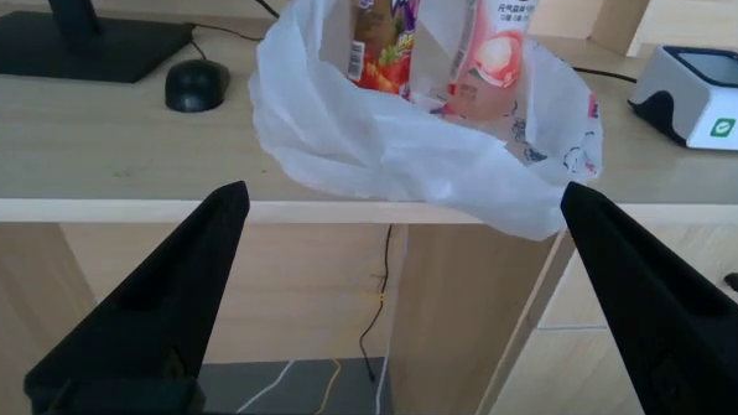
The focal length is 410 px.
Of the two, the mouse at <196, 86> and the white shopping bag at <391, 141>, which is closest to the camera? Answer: the white shopping bag
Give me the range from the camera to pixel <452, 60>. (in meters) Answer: Maybe 0.435 m.
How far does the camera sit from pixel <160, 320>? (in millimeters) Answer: 77 mm from the camera.
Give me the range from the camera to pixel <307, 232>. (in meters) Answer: Pixel <307, 232> sits about 0.908 m away.
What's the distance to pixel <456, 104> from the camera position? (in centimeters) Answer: Depth: 39.8 cm.
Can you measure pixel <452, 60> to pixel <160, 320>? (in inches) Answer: About 16.5 in, straight-line.
